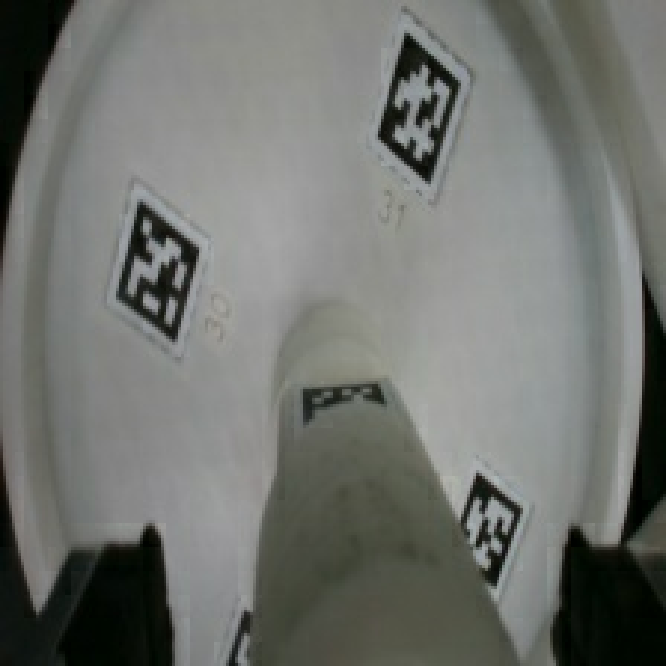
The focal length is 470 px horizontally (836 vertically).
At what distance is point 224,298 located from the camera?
0.517 ft

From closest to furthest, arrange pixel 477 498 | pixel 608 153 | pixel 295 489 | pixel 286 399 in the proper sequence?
pixel 295 489
pixel 286 399
pixel 608 153
pixel 477 498

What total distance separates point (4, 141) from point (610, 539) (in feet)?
0.705

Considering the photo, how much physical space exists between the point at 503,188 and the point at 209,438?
0.367 ft

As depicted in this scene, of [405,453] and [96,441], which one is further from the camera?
[96,441]

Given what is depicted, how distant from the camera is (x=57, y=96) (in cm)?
13.3

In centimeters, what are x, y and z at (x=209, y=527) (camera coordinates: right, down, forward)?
(-4.6, 4.0, 16.8)

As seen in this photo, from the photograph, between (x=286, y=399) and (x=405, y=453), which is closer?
(x=405, y=453)

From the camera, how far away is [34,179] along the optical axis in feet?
0.445

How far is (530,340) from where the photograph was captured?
0.167 meters

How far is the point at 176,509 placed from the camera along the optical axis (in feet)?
0.546

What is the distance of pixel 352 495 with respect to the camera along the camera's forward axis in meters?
0.078

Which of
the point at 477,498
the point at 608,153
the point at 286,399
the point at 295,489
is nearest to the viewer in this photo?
the point at 295,489

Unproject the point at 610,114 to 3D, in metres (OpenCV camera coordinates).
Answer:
(0.084, -0.037, 0.145)

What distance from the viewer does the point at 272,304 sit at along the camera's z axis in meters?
0.159

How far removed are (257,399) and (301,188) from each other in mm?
44

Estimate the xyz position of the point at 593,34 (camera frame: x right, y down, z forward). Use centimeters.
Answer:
(7.6, -4.9, 14.0)

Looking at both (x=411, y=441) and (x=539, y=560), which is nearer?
(x=411, y=441)

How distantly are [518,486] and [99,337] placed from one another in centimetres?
15.0

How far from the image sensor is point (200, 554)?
0.169m

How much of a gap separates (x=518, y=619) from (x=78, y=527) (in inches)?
6.39

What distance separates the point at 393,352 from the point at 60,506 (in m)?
0.118

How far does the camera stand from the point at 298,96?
150 millimetres
